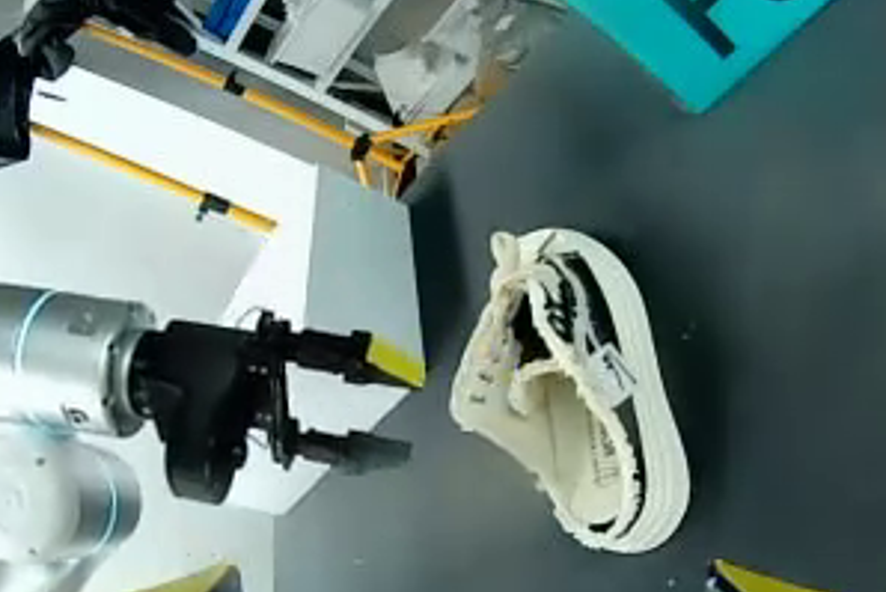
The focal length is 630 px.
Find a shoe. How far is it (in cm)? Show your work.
Pixel: (587, 444)
Edge pixels: (459, 423), (654, 369)
Apparent size = sqrt((654 - 459)^2 + (423 - 369)^2) = 202 px
Actual size: about 12.7 cm
Distance from the camera = focal length * actual size / apparent size = 630 * 12.7 / 202 = 39.6 cm
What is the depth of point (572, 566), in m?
0.412
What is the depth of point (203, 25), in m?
2.136
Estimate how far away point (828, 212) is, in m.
0.331
